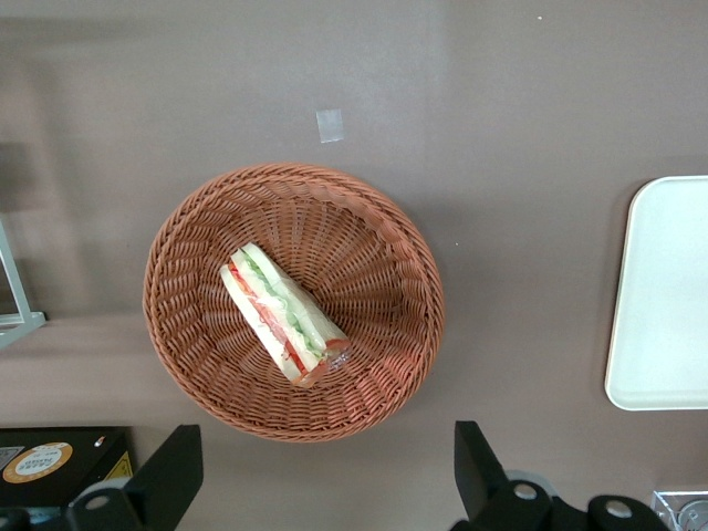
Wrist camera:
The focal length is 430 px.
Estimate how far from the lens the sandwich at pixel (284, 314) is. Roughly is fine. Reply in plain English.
The sandwich at pixel (284, 314) sits about 38 centimetres away.
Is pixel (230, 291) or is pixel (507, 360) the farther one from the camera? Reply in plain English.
Pixel (507, 360) sits farther back.
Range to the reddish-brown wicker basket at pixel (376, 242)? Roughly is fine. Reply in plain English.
44 centimetres from the camera.
